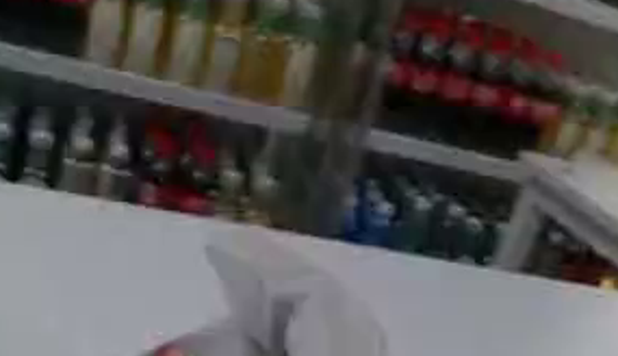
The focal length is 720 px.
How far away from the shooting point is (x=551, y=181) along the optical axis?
127.0cm

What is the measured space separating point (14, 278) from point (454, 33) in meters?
1.202

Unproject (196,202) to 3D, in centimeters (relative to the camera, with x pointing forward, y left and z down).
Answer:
(137.2, 21.8, 4.9)

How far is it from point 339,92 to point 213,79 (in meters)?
0.233

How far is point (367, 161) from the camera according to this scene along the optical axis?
1.689 m

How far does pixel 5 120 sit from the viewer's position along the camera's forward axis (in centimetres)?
129.8

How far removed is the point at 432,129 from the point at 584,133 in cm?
35.0

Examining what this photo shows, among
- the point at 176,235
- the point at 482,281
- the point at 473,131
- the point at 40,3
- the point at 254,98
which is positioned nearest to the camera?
the point at 176,235

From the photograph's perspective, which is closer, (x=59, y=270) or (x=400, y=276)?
(x=59, y=270)

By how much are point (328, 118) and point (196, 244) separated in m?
0.812

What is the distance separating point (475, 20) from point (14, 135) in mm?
1004

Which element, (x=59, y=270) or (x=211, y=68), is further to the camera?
(x=211, y=68)

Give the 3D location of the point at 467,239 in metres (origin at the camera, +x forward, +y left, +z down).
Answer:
(1.553, -0.340, 0.135)

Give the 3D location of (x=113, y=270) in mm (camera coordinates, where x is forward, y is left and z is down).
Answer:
(466, 129, 61)

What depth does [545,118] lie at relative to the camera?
5.052ft

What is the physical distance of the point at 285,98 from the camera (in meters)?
1.372

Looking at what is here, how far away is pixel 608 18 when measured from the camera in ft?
4.935

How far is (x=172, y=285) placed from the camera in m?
0.472

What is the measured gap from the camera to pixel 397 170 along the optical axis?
1684mm

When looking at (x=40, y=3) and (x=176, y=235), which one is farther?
(x=40, y=3)

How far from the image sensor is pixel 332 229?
1361mm

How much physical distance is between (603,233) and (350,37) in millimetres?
541

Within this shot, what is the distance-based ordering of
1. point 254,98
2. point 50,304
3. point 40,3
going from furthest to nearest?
point 254,98 → point 40,3 → point 50,304
